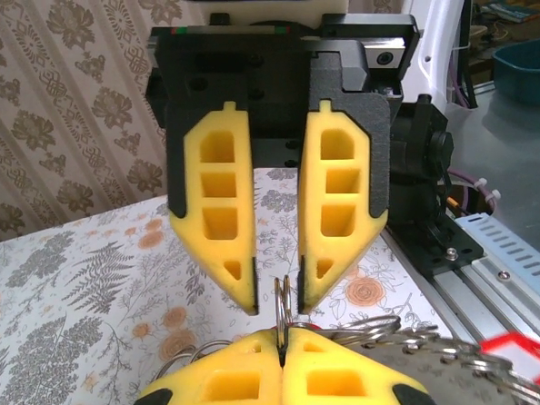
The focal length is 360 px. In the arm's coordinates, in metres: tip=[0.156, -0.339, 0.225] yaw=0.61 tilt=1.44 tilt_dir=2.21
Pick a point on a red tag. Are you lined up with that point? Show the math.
Red tag: at (539, 363)
Where the gripper would land if it went straight down: (281, 347)
Gap right in the image ≈ 0.157 m
Gap up in the image ≈ 0.105 m, after correcting for the viewing angle (in raw pixels, the point is below the landing spot)
Image right, in the arm's axes = (cos(yaw), sin(yaw)) = (cos(0.61), sin(0.61)) = (0.820, 0.573)
Image up, in the arm's axes = (-sin(yaw), cos(yaw)) = (-0.573, 0.820)
Move = gap right × image right + gap up × image up = 0.157 × (0.820, 0.573) + 0.105 × (-0.573, 0.820) = (0.069, 0.176) m
Goal = tip + move = (0.156, -0.339) + (0.069, 0.176) = (0.225, -0.163) m
Distance to move = √(0.069² + 0.176²) = 0.189 m
Lined up (within 0.02 m)? 0.189 ≥ 0.02, so no
